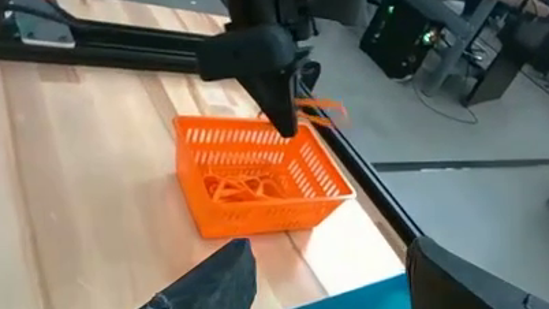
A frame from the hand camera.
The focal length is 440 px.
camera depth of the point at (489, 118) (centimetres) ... 349.1
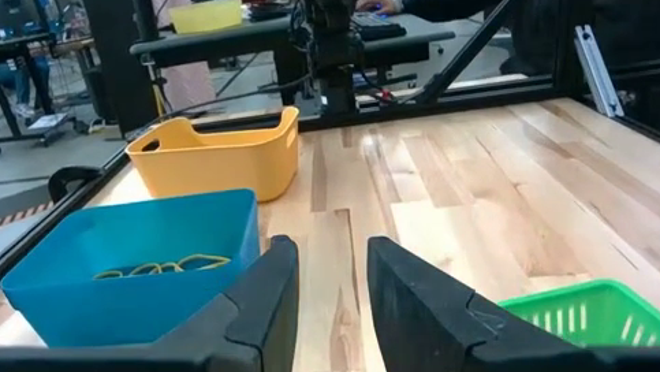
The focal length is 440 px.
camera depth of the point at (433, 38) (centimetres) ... 103.2
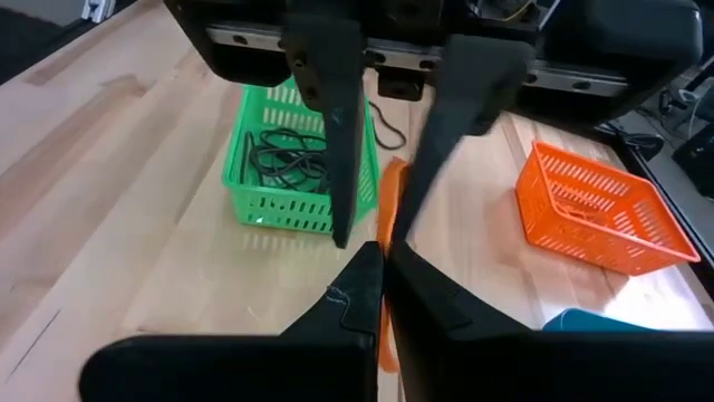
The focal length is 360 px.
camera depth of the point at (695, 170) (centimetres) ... 265.3
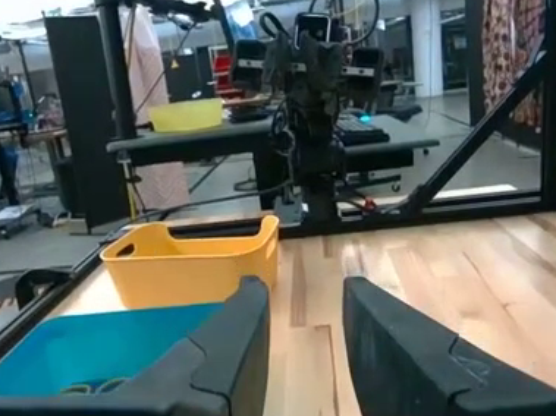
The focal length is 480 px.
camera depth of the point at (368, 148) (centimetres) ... 108.8
